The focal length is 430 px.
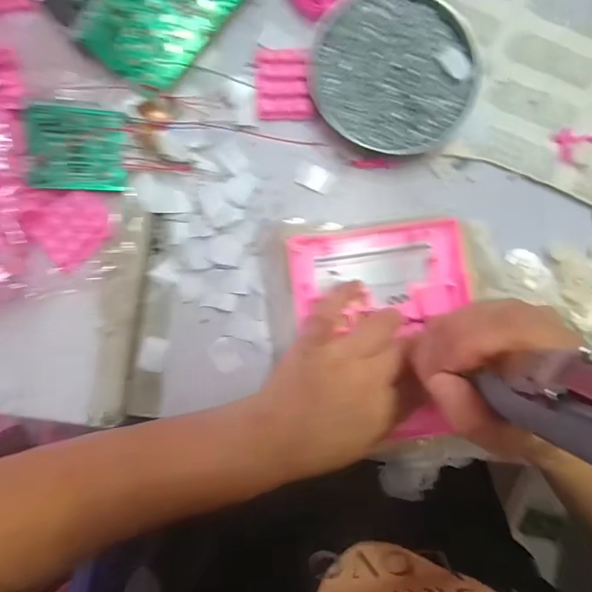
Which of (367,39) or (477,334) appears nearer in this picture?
(477,334)

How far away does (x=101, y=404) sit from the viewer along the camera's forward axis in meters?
0.35

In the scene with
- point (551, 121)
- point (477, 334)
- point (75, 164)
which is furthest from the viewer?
point (551, 121)

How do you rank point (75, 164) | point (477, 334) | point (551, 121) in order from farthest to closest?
point (551, 121)
point (75, 164)
point (477, 334)

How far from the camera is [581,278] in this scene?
1.214 ft

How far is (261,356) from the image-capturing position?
36.4 centimetres

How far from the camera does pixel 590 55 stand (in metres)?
0.37

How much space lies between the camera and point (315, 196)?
0.37m

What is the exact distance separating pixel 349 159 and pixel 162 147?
15.7 centimetres

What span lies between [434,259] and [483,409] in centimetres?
15.5

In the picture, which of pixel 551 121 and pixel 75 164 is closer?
pixel 75 164

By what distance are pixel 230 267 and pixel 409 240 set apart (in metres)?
0.15

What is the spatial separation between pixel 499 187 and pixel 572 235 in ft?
0.25

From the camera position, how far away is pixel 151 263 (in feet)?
1.18

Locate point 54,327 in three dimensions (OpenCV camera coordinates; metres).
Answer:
(-0.195, 0.025, 0.344)

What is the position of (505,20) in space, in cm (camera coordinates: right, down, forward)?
(18.1, -23.9, 36.5)

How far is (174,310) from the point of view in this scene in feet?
1.19

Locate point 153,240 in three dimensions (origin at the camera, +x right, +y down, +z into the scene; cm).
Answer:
(-12.0, -4.7, 35.8)

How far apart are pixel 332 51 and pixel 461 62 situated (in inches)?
4.15

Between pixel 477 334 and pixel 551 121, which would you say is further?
pixel 551 121

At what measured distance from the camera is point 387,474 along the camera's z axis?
0.35m

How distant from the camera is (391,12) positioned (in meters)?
0.35

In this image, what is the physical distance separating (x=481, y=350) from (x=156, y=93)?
314 mm
